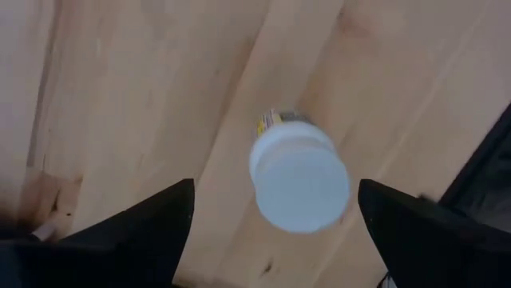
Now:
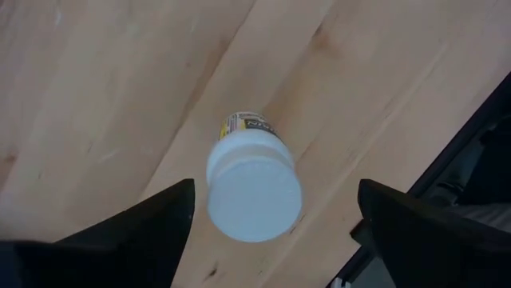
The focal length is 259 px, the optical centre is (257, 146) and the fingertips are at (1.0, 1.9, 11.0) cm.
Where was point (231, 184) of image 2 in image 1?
[277, 177]
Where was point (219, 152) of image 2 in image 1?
[259, 149]
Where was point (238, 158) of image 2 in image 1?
[278, 152]
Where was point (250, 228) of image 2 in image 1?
[301, 219]
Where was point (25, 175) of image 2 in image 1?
[91, 194]
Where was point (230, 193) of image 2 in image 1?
[277, 186]
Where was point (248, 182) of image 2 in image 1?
[292, 173]
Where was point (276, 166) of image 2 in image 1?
[318, 154]
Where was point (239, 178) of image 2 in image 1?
[283, 170]
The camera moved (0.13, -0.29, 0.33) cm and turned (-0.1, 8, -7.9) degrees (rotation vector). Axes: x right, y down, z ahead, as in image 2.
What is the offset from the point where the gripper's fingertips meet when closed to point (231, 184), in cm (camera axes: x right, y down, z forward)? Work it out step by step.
Same point in image 1: (277, 177)
Lens distortion: small
With the camera's turn undone = (277, 177) rotated by (0.1, -8, 7.9) degrees = (236, 177)
Shift in y = 177 - 184 = -7 px, too small to triangulate
Estimated depth ≈ 11.5 cm
Right of the camera = (x - centre x) × depth / focal length = (231 - 257) × 11.5 / 259 = -1.2 cm
Down from the camera = (y - centre y) × depth / focal length = (184 - 146) × 11.5 / 259 = 1.7 cm
Offset = (right, down, depth) - fingertips = (-1.2, 1.7, 11.5) - (1.0, 1.9, 11.0) = (-2.2, -0.2, 0.5) cm
Would the fingertips close on that exact spot? maybe
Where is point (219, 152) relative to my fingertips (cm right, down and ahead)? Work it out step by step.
Same point in image 1: (259, 149)
Lens distortion: small
With the camera's turn undone = (259, 149) rotated by (0.1, -8, 7.9) degrees = (222, 146)
Shift in y = 146 - 152 = -6 px, too small to triangulate
Estimated depth ≈ 13.8 cm
Right of the camera = (x - centre x) × depth / focal length = (219 - 257) × 13.8 / 259 = -2.0 cm
Down from the camera = (y - centre y) × depth / focal length = (152 - 146) × 13.8 / 259 = 0.3 cm
Offset = (right, down, depth) - fingertips = (-2.0, 0.3, 13.8) - (1.0, 1.9, 11.0) = (-3.0, -1.6, 2.8) cm
Would the fingertips close on that exact spot? no
